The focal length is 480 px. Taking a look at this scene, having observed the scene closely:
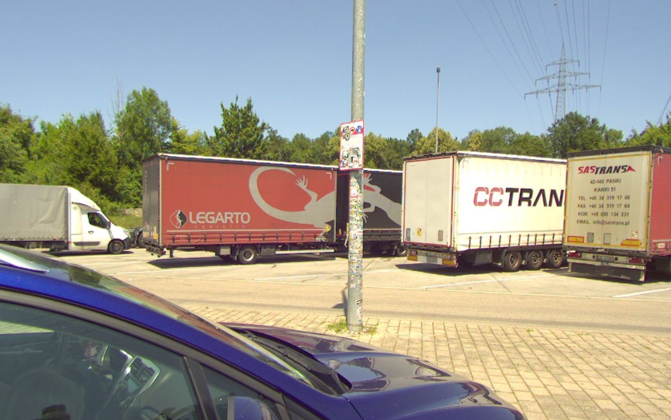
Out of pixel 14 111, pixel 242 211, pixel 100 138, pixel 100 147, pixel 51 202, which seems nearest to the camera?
pixel 242 211

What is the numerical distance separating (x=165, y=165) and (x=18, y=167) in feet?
89.2

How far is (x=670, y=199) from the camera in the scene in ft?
52.8

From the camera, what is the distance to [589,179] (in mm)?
16455

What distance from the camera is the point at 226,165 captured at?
18359mm

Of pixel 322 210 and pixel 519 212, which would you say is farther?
pixel 322 210

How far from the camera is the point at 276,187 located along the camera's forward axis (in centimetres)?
1960

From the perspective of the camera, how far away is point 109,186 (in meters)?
36.4

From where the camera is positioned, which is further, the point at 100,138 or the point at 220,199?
the point at 100,138

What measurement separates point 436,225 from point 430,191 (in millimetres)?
1143

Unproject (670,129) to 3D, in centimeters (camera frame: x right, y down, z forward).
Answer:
(2608, -598, 4059)

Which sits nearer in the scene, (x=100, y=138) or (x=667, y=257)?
(x=667, y=257)

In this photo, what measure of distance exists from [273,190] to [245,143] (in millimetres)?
26574

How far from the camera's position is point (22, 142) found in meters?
44.4

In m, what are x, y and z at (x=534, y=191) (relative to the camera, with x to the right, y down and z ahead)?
(7.31, -0.63, 18.67)

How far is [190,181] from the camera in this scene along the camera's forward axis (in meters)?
17.4

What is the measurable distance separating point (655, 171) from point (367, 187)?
35.0 ft

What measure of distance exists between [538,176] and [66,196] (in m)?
20.2

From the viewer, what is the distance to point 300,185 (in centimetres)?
2028

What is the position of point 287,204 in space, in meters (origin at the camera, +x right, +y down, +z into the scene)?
(-2.02, -0.20, 19.89)

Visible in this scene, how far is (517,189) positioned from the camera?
59.4 feet

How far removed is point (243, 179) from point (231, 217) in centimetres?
152

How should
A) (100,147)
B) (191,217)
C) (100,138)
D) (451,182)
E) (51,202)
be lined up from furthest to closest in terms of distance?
(100,138) → (100,147) → (51,202) → (191,217) → (451,182)
